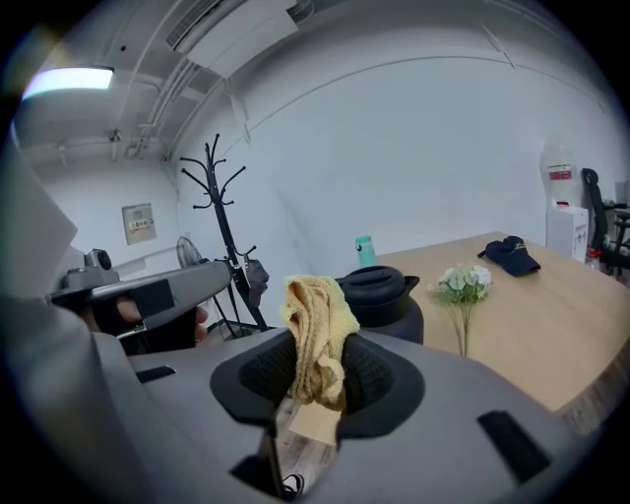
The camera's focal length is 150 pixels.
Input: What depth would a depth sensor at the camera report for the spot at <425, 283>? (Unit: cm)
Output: 50.5 centimetres.
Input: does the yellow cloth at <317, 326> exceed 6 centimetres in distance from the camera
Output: Yes.
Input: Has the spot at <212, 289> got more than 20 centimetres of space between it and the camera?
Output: No.
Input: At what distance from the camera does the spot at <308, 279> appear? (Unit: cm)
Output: 10.4 centimetres.
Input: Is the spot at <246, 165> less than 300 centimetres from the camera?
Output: Yes.
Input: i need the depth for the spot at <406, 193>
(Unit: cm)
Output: 91.0 centimetres.
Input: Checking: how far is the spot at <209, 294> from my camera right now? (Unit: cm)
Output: 10.2 centimetres.
